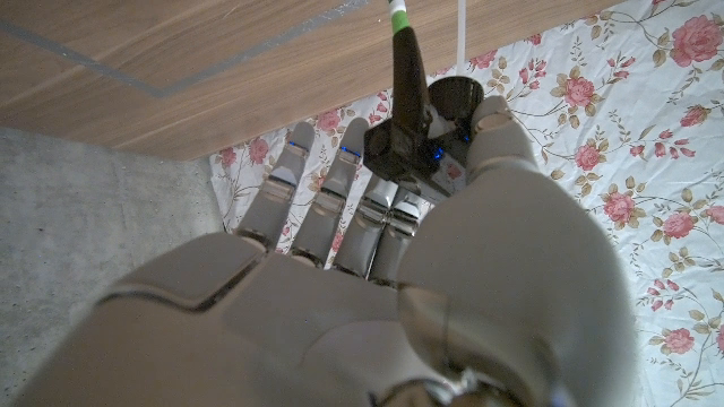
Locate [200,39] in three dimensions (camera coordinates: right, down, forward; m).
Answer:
(-0.213, -0.207, 0.324)

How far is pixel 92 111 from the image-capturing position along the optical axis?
39.6 cm

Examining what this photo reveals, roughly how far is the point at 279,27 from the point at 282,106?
0.20 meters

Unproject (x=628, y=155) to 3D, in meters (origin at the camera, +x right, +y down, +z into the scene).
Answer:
(0.534, -0.107, 0.512)

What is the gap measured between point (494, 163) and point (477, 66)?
0.59 metres

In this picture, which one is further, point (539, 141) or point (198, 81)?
point (539, 141)

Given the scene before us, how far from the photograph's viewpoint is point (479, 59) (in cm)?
55.3

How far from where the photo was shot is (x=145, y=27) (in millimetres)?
289

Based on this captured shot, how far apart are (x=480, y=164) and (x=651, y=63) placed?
2.340ft

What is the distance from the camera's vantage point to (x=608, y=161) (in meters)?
0.52

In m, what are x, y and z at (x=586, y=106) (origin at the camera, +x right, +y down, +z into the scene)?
(0.457, -0.203, 0.522)

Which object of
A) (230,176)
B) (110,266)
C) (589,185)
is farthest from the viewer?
(230,176)

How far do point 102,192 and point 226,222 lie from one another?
0.802 feet

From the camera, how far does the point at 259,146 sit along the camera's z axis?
66.0 cm

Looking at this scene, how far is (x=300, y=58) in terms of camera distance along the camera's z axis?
15.93 inches

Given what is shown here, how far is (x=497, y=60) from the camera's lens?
1.799 ft

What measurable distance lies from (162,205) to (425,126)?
0.72 m

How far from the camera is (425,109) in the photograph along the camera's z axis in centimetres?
9.8

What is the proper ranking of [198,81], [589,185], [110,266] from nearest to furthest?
1. [198,81]
2. [110,266]
3. [589,185]

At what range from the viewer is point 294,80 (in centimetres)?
45.8

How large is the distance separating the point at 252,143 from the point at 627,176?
85.4cm

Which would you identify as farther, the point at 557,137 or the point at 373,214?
the point at 557,137

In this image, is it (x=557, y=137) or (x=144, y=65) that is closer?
(x=144, y=65)
